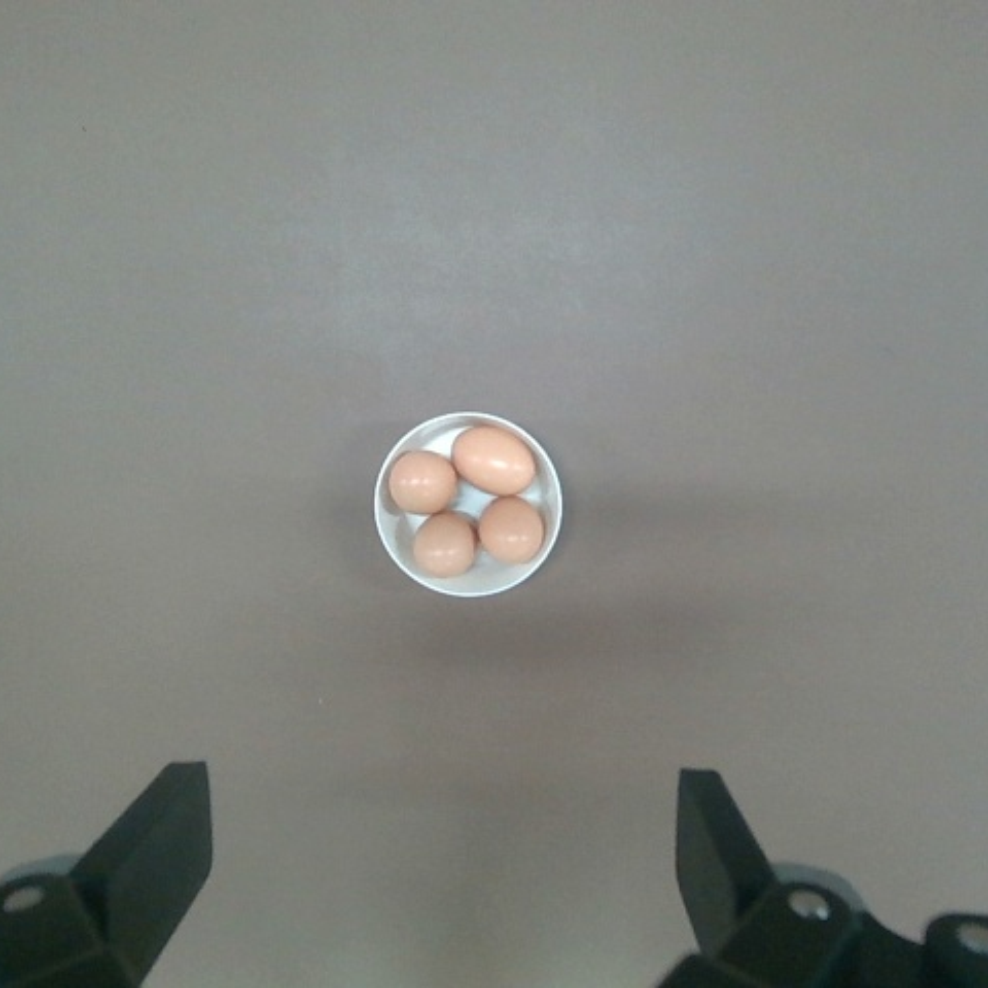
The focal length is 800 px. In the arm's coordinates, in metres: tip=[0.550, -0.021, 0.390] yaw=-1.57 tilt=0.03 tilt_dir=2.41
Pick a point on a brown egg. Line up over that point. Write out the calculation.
Brown egg: pixel (509, 523)
Going straight down, the gripper lands at: (492, 513)
Offset right in the image ≈ 0.011 m
Offset up in the image ≈ -0.006 m
Image right, in the arm's axes = (cos(yaw), sin(yaw)) = (cos(-1.57), sin(-1.57)) = (0.001, -1.000)
Image up, in the arm's axes = (-sin(yaw), cos(yaw)) = (1.000, 0.001)
Move = offset right × image right + offset up × image up = 0.011 × (0.001, -1.000) + (-0.006) × (1.000, 0.001) = (-0.006, -0.011) m
Target = tip + move = (0.550, -0.021) + (-0.006, -0.011) = (0.544, -0.032) m
Distance to move = √((-0.006)² + (-0.011)²) = 0.013 m
Lined up before moving (within 0.02 m)? 0.013 < 0.02, so yes
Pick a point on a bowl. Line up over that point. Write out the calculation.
Bowl: pixel (486, 577)
Going straight down, the gripper lands at: (492, 513)
Offset right in the image ≈ -0.005 m
Offset up in the image ≈ -0.042 m
Image right, in the arm's axes = (cos(yaw), sin(yaw)) = (cos(-1.57), sin(-1.57)) = (0.001, -1.000)
Image up, in the arm's axes = (-sin(yaw), cos(yaw)) = (1.000, 0.001)
Move = offset right × image right + offset up × image up = -0.005 × (0.001, -1.000) + (-0.042) × (1.000, 0.001) = (-0.042, 0.005) m
Target = tip + move = (0.550, -0.021) + (-0.042, 0.005) = (0.508, -0.016) m
Distance to move = √((-0.042)² + 0.005²) = 0.042 m
Lined up before moving (within 0.02 m)? 0.042 ≥ 0.02, so no
